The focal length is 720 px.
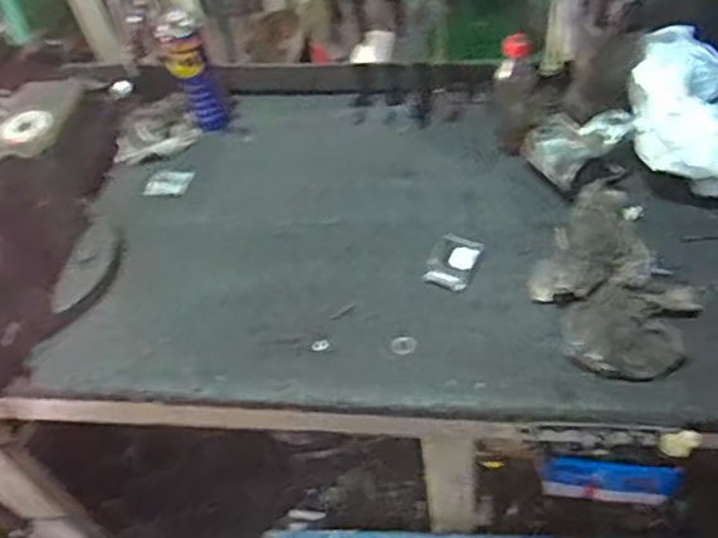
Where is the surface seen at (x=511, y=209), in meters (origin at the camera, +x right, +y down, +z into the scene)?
(0.219, -0.086, 1.023)

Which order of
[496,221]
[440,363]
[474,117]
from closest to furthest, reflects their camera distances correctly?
[440,363], [496,221], [474,117]

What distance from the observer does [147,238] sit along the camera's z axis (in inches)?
42.41

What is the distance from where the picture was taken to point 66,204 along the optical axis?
103.9cm

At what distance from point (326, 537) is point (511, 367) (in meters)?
0.471

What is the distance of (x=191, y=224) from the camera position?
3.604 feet

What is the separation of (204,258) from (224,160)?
0.208 metres

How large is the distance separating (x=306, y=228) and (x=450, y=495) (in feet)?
1.559

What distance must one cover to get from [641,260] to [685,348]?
5.19 inches

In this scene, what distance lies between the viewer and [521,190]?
1.041 meters

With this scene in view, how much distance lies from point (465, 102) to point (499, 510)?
2.563ft

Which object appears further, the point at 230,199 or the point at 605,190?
the point at 230,199

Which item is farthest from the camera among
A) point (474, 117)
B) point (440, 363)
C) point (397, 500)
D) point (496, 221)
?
point (397, 500)

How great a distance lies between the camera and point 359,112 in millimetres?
1201

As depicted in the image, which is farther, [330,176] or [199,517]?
[199,517]

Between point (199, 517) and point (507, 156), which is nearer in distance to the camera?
point (507, 156)

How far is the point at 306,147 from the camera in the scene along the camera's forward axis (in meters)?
1.161

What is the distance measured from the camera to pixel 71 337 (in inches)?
37.80

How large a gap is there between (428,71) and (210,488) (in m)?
0.885

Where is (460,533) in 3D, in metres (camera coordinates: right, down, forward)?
(0.163, 0.423, 1.141)

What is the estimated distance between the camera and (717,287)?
2.880ft

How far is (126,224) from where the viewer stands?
1091 mm

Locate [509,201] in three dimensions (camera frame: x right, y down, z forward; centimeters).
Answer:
(21.9, -9.8, 103.2)
